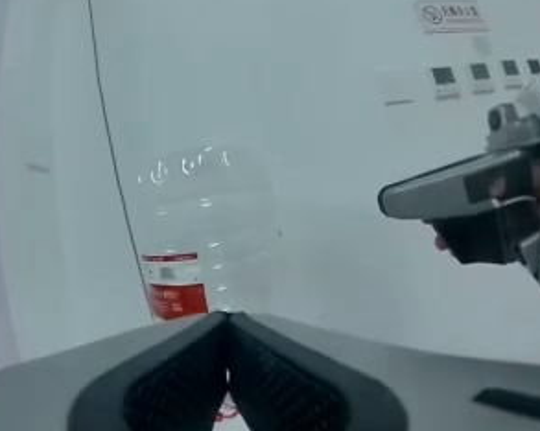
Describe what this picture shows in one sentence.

A dark two-fingered gripper points towards a large clear plastic bottle with a red and white label, in front of a pale wall, with another grey and black device at the right.

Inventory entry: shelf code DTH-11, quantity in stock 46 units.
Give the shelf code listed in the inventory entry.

Shelf code DTH-11

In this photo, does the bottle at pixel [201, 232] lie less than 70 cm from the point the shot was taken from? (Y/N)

Y

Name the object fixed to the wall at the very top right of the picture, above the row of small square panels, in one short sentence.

It is a no-smoking sign.

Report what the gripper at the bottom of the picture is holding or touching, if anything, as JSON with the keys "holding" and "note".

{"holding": null, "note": "nothing is clearly gripped; the finger tips are together in front of a clear plastic bottle"}

